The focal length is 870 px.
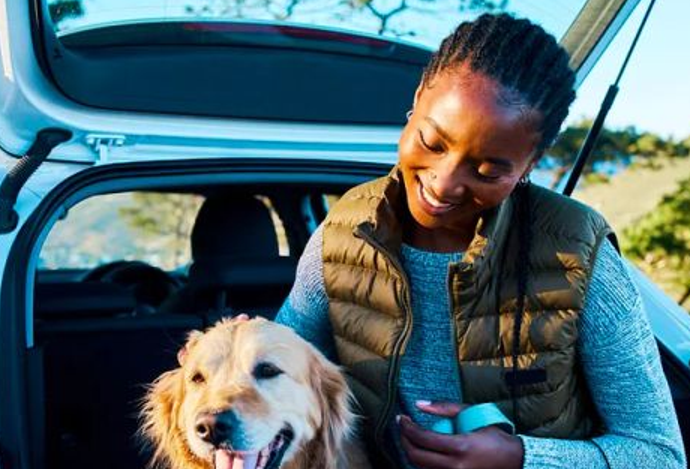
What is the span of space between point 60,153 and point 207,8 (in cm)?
61

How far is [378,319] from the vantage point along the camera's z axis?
74.1 inches

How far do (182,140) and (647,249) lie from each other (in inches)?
464

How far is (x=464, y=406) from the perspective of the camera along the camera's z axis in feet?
5.60

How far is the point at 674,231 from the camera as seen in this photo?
13.1 metres

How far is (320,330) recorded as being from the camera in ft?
7.12

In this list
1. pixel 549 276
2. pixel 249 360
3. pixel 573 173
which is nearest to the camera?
pixel 549 276

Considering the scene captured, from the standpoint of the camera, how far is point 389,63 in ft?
9.43

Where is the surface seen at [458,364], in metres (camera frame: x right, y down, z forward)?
(0.23, 0.27, 1.80)

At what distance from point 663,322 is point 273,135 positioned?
1242 mm

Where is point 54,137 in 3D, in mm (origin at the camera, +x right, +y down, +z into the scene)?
(-746, -250, 2285)

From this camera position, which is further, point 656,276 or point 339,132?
point 656,276

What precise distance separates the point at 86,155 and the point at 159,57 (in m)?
0.37

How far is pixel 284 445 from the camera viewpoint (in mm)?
1998

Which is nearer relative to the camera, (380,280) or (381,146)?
(380,280)

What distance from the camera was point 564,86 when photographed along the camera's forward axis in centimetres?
175

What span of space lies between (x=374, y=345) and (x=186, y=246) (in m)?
3.05

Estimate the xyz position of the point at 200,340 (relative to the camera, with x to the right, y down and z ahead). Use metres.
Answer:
(-0.35, 0.26, 2.15)

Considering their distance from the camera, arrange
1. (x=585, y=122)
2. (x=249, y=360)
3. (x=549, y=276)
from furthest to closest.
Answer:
(x=585, y=122), (x=249, y=360), (x=549, y=276)

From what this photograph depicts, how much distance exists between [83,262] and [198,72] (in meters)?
3.42

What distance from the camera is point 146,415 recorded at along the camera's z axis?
7.55ft

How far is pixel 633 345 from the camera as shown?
1.71m

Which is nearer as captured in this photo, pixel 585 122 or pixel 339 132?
pixel 339 132
